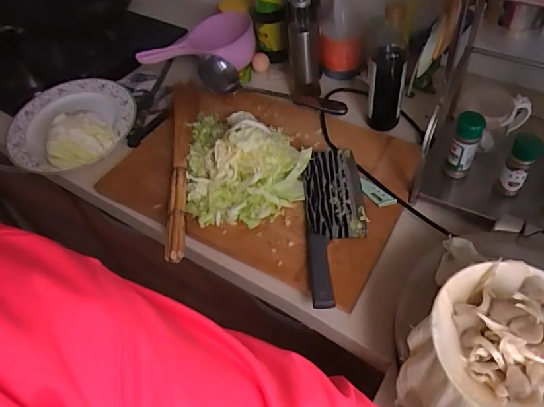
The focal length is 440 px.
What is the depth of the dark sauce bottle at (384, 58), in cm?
79.1
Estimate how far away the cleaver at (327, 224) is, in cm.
68.3
